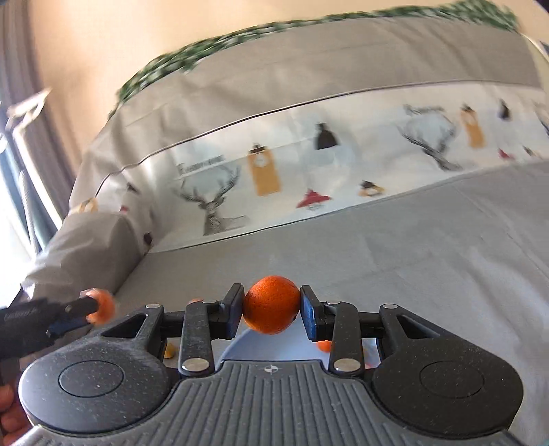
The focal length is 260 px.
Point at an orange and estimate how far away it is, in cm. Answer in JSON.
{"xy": [271, 302], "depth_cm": 12.3}
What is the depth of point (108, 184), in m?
0.635
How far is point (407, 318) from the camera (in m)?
0.079
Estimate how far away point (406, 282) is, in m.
0.316
